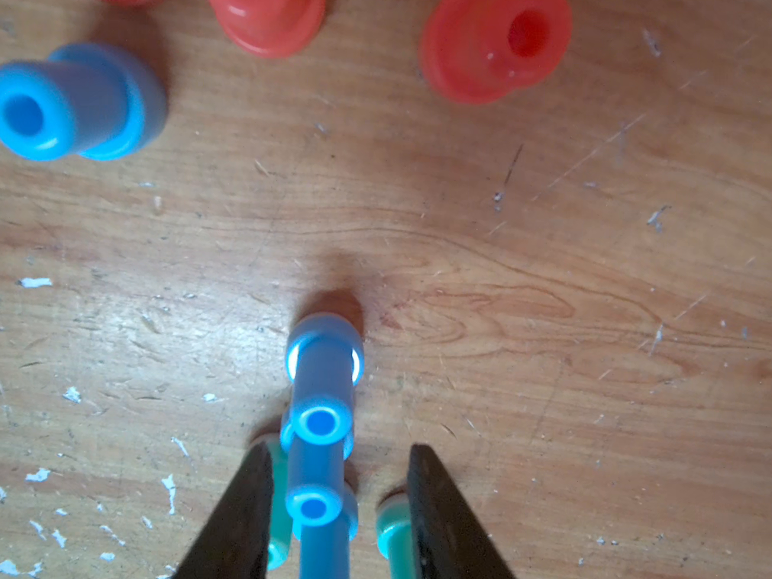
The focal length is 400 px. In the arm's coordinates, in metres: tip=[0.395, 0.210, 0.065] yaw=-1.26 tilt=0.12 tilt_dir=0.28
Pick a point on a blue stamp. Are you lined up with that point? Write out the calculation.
Blue stamp: pixel (321, 488)
Going straight down, the gripper lands at: (345, 423)
Error right in the image ≈ -0.006 m
Error up in the image ≈ -0.022 m
Image right, in the arm's axes = (cos(yaw), sin(yaw)) = (cos(-1.26), sin(-1.26)) = (0.306, -0.952)
Image up, in the arm's axes = (-sin(yaw), cos(yaw)) = (0.952, 0.306)
Move = error right × image right + error up × image up = -0.006 × (0.306, -0.952) + (-0.022) × (0.952, 0.306) = (-0.023, -0.001) m
Goal = tip + move = (0.395, 0.210) + (-0.023, -0.001) = (0.372, 0.209) m
Length of the move = √((-0.023)² + (-0.001)²) = 0.023 m
Lined up (within 0.02 m)? 0.023 ≥ 0.02, so no
